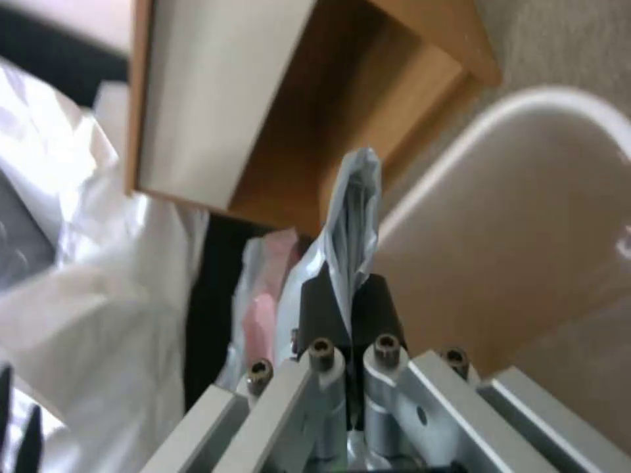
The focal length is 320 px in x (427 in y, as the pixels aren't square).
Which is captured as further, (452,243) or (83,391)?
(83,391)

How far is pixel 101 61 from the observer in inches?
27.70

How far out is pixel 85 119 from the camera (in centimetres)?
61.4

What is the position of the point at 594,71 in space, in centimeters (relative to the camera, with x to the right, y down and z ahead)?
(33.5, -15.2, 38.3)

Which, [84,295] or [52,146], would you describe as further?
[52,146]

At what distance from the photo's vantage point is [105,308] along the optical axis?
1.392ft

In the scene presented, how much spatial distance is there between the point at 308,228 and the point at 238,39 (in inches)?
14.57

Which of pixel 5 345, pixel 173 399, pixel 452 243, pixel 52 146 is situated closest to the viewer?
pixel 452 243

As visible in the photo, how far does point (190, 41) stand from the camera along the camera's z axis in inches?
14.15

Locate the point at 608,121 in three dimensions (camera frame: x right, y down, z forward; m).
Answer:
(0.122, -0.037, 0.132)

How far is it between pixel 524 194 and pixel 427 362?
16.0 centimetres

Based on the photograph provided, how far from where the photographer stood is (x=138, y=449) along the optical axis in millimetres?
441

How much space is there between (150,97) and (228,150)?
12.1cm

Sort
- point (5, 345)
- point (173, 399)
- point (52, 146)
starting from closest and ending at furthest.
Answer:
point (5, 345) < point (173, 399) < point (52, 146)

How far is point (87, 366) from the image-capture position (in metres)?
0.418

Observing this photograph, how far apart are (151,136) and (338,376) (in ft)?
1.493

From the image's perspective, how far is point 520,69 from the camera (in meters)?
0.459

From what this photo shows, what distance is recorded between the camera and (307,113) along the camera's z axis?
0.814 metres

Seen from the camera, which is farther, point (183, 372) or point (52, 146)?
point (52, 146)

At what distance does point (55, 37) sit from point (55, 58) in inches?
1.31

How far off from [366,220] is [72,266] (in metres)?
0.480

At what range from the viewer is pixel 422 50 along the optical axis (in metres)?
0.515

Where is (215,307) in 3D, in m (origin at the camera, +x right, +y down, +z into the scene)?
(-0.197, 0.099, 0.616)
